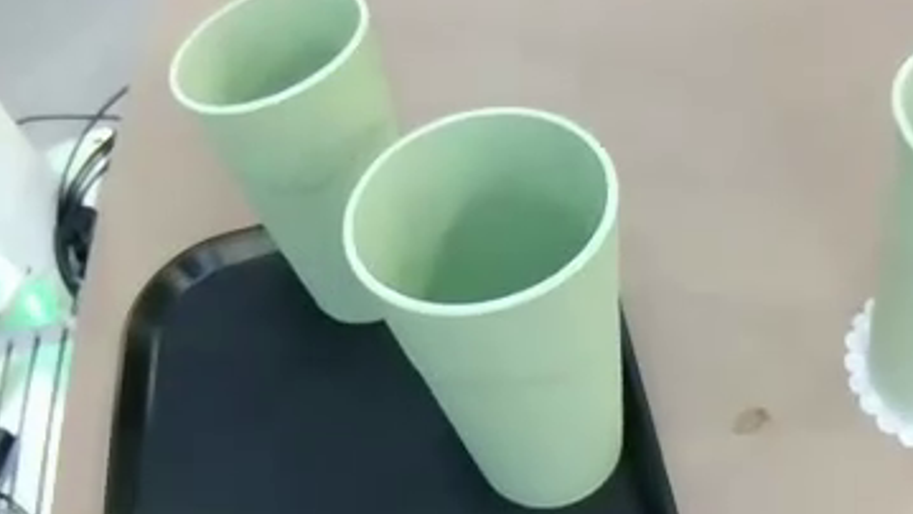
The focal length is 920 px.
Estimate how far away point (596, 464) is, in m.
0.38
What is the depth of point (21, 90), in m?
2.29
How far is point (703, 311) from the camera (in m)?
0.44
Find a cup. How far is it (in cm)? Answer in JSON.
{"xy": [481, 222], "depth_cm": 33.4}
